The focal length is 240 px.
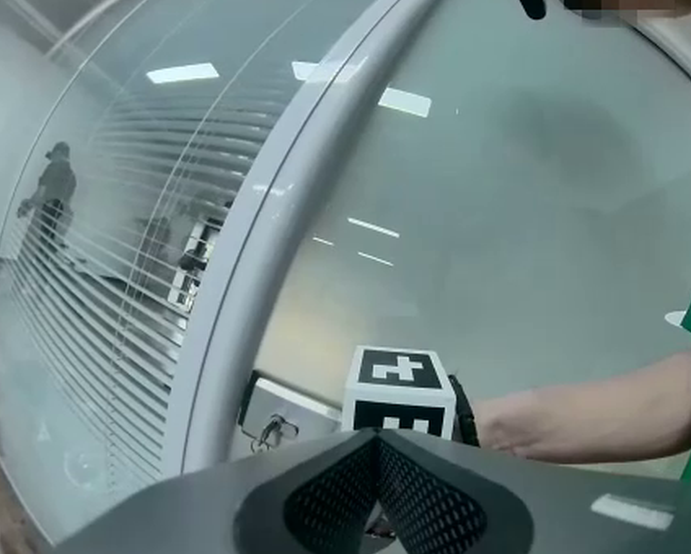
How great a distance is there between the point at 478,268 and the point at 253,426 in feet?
0.946

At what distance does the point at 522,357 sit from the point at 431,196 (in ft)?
0.643

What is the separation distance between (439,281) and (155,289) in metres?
0.310

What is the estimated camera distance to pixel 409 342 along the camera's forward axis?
0.227m

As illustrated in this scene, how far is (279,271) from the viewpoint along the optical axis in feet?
0.823

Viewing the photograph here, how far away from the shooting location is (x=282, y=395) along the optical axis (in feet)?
0.755

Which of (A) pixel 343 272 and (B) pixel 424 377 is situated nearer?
(B) pixel 424 377

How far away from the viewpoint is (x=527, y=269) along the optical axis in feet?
0.713

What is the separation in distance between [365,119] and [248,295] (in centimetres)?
24.3

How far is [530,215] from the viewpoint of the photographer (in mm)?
226

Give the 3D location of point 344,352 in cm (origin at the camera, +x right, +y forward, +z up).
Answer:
(-0.2, 23.6, -7.5)

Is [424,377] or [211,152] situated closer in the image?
[424,377]

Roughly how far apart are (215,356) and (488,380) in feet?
0.893

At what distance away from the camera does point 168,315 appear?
0.240 m

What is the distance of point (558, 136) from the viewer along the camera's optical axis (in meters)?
0.234

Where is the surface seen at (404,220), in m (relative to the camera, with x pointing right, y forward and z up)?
(0.061, 0.249, 0.059)

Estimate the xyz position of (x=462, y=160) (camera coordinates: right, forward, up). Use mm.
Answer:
(127, 250, 136)

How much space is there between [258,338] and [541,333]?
298mm

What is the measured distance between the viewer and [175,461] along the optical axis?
8.06 inches

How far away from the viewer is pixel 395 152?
0.265 metres
